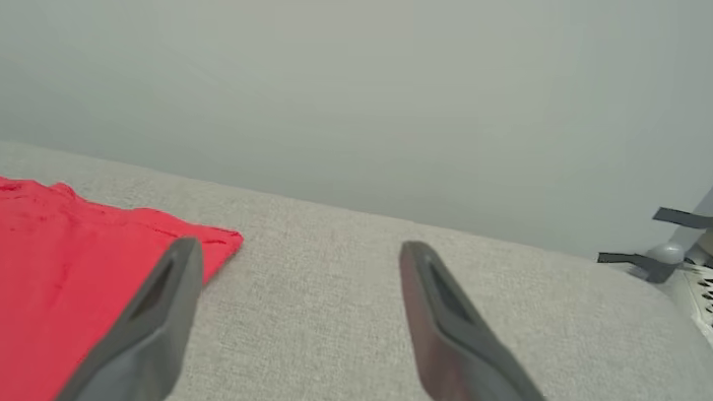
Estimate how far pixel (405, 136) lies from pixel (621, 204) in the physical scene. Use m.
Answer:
0.272 m.
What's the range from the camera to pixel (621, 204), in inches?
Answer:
25.7 in.
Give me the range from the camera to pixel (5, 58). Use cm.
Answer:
63.9 cm.
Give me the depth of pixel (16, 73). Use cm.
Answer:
65.2 cm.
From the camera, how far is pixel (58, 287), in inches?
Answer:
12.5 in.
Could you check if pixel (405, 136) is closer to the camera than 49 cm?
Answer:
No.
